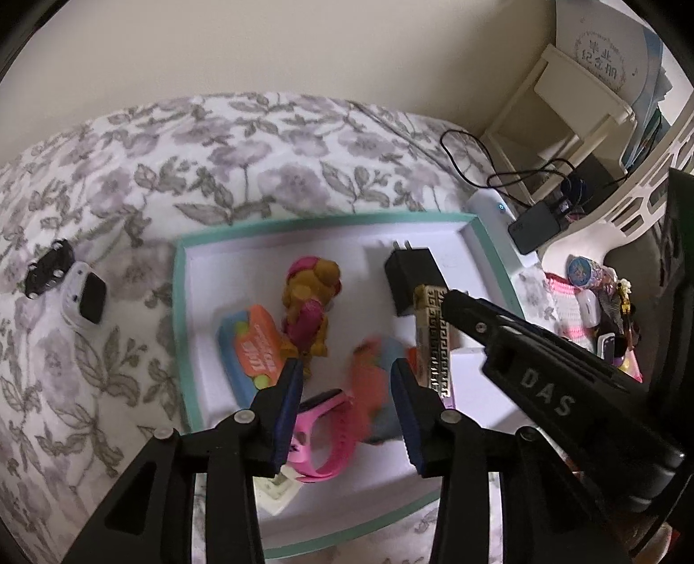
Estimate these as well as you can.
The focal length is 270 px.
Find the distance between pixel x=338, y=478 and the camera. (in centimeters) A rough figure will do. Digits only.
16
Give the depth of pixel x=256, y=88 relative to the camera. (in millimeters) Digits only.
317
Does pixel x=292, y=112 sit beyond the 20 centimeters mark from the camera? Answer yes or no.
Yes.
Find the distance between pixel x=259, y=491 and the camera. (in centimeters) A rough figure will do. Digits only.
12
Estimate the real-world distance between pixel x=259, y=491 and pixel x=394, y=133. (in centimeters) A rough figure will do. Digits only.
42
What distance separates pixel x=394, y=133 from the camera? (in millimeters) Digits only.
349
